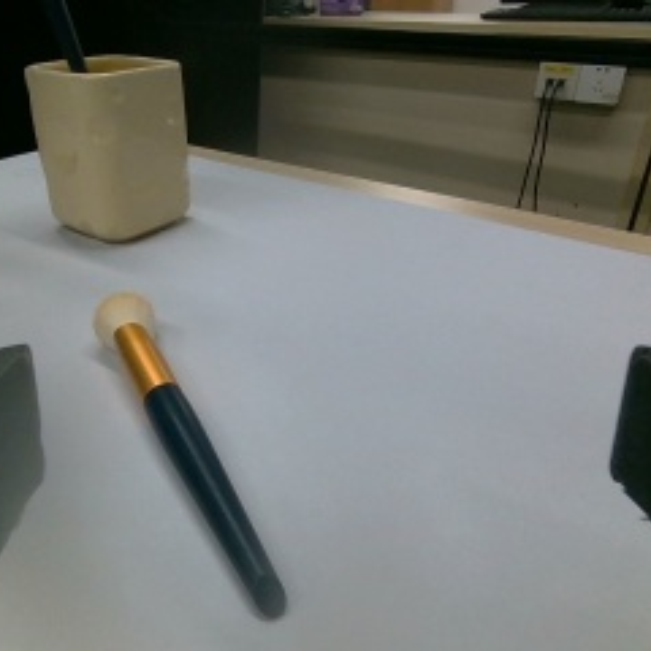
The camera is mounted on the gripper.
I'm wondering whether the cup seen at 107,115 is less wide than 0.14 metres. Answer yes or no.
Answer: yes
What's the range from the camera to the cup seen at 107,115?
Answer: That's 354 millimetres.
